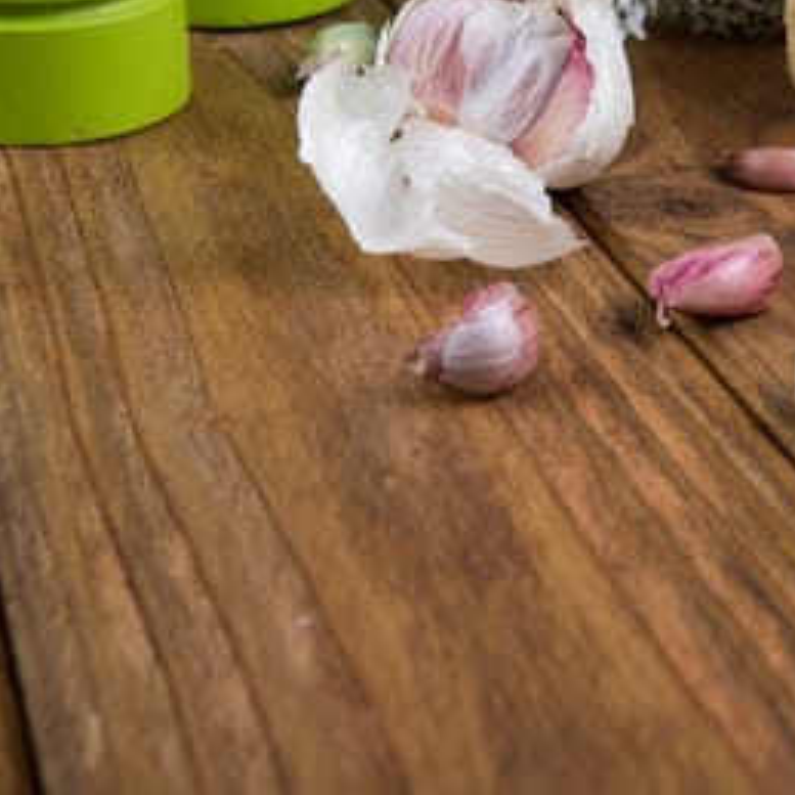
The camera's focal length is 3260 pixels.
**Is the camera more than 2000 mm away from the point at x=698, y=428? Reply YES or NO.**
NO

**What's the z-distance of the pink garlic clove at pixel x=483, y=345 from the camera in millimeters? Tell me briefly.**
Roughly 670 mm.

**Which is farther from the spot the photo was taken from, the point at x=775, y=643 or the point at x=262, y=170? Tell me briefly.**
Probably the point at x=262, y=170.

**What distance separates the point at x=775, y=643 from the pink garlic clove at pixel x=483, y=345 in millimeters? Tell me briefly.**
About 105 mm apart.

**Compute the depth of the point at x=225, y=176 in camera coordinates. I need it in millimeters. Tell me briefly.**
That's 774 mm.

